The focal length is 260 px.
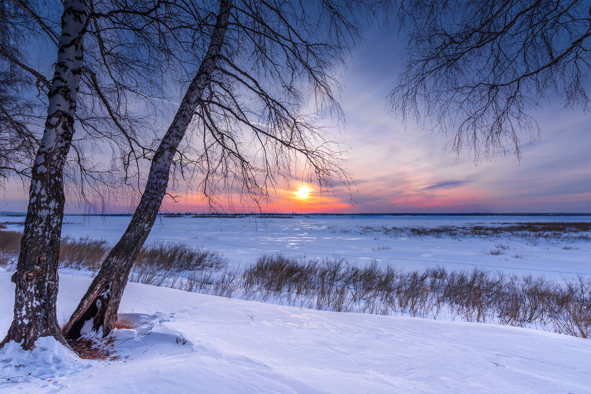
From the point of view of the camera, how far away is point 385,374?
1948 mm

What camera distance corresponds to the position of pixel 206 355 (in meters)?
2.02

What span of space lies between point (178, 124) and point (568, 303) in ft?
26.6

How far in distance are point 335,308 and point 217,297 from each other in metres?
2.29

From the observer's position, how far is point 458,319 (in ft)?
15.6

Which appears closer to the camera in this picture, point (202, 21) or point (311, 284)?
point (202, 21)

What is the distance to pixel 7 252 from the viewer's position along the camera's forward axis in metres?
10.8

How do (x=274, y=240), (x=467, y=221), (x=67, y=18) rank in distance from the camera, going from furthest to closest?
(x=467, y=221)
(x=274, y=240)
(x=67, y=18)

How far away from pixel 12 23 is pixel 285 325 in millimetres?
5147

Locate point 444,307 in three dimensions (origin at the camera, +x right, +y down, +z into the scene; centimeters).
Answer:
(319, 237, 566)

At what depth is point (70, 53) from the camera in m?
2.17

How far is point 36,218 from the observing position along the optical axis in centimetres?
200

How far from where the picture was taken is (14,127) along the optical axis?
13.7 feet

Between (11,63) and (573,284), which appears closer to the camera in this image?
(11,63)

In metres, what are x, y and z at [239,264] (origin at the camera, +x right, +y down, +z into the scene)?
(-2.14, 2.59, 10.16)

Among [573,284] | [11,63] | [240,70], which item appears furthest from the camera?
[573,284]

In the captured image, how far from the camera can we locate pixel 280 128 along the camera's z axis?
361 cm

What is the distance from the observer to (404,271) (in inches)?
363

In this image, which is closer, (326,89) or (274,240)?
(326,89)

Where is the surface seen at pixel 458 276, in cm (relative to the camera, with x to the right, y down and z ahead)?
(511, 248, 827)

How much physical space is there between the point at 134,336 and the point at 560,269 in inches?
536

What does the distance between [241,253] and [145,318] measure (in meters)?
10.6

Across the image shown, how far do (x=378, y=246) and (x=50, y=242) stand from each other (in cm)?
1680
